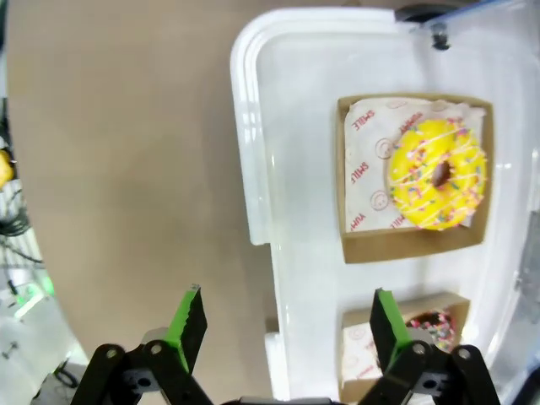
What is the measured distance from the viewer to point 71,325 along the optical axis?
1.024 ft

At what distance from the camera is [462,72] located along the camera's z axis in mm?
215

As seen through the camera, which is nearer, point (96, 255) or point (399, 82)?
point (399, 82)

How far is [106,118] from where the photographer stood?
0.778 feet

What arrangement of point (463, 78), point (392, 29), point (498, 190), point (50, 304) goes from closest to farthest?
point (392, 29) < point (463, 78) < point (498, 190) < point (50, 304)

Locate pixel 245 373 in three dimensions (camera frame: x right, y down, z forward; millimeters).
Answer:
(-30, 195, 328)

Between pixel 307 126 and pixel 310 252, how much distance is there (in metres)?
0.110

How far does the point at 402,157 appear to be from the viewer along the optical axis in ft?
0.716

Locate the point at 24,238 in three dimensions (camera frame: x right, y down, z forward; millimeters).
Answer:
(-452, 53, 430)

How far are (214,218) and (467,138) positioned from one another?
0.225 metres

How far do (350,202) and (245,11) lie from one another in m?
0.184

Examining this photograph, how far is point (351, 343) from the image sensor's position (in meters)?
0.305

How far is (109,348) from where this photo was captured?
9.0cm

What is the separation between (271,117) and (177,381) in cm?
19.8

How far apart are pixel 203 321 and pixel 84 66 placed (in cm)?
24.5

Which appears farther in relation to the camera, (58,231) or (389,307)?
(58,231)

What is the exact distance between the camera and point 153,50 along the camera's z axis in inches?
8.65

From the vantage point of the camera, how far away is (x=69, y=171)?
0.252 m

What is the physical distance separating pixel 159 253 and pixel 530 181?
39.2 cm

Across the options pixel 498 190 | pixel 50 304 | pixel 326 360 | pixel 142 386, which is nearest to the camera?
pixel 142 386

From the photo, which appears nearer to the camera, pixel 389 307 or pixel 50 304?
pixel 389 307

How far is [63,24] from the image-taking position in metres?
0.206

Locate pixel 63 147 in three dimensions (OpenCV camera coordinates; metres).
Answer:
(-0.200, -0.060, 0.244)
